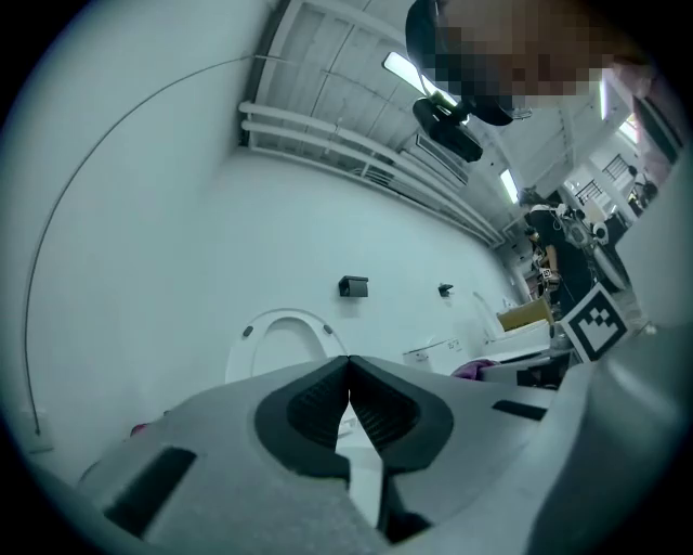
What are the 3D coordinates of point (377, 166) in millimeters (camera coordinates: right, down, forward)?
(374, -1327, 1735)

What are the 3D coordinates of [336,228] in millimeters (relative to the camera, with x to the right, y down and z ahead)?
(-82, -397, 1307)

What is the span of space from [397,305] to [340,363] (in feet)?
3.924

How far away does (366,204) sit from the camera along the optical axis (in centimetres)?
169.6

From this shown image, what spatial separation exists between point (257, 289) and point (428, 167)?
2491 millimetres

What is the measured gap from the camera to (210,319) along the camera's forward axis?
2.106ft

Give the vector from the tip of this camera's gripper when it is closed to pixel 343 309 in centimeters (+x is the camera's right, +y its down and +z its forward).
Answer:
(-2.3, 15.0, 88.8)

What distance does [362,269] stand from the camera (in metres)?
1.220

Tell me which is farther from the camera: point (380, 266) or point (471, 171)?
point (471, 171)

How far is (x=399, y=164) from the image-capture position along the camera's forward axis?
173.9cm

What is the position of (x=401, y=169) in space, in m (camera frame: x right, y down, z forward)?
(0.732, -1.429, 1.898)

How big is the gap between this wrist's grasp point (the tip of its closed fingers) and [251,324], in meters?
0.463

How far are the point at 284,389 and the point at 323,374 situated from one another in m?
0.024

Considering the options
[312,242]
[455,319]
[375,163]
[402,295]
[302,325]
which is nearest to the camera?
[302,325]

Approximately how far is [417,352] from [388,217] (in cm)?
147.8

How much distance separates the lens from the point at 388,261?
1.392 metres

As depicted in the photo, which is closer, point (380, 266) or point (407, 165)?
point (380, 266)

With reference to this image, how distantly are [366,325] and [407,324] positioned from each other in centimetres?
37.2

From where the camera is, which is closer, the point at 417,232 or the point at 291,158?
the point at 291,158

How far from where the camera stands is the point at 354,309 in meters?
1.033

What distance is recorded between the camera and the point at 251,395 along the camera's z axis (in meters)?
0.060

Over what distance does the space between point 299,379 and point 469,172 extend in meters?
3.498

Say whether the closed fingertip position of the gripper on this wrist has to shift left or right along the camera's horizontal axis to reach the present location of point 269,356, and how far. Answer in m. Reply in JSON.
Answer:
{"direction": "left", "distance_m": 0.237}

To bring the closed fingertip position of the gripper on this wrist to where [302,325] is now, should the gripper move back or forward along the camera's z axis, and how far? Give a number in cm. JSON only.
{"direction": "forward", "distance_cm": 42.6}

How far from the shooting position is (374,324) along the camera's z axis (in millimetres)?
1041

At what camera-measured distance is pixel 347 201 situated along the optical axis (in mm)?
1568

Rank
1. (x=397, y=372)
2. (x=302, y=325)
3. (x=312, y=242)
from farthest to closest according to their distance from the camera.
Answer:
(x=312, y=242) > (x=302, y=325) > (x=397, y=372)
